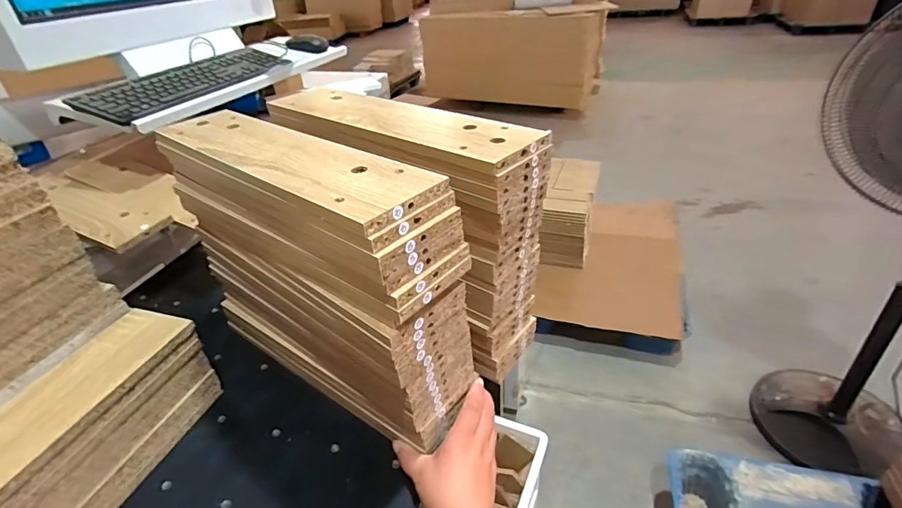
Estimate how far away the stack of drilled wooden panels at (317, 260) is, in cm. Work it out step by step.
Opposite edges: (156, 136), (472, 347)
Physical size ≈ 41.9 cm
Apparent size = √((472 − 156)² + (347 − 136)²) = 380 px
Focal length ≈ 450 px
Distance from the camera = focal length × physical size ÷ apparent size = 450 × 41.9 ÷ 380 = 49.6 cm
